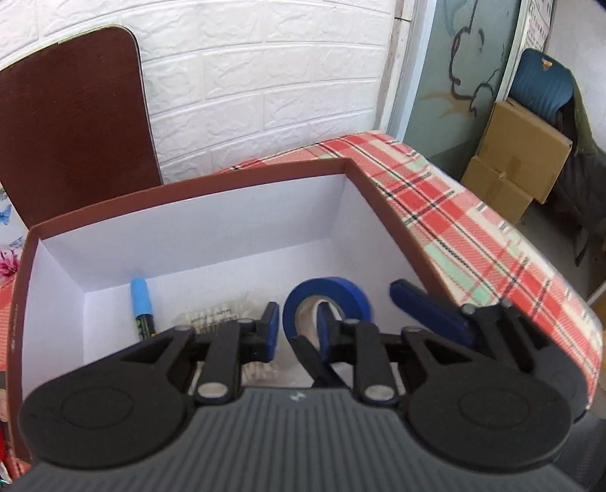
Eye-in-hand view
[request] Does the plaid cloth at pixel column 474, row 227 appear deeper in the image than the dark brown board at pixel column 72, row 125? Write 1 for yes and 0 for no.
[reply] 1
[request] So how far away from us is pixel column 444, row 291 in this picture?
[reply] approximately 0.153 meters
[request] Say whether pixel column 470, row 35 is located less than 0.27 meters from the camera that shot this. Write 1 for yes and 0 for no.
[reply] 0
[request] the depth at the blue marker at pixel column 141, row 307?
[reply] approximately 0.218 meters
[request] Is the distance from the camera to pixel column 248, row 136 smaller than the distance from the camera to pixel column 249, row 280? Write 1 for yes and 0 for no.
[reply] 0
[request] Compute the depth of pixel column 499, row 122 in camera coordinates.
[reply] approximately 0.811 meters
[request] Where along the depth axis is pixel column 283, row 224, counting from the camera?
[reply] approximately 0.263 meters
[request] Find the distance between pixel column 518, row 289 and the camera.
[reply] approximately 0.274 meters
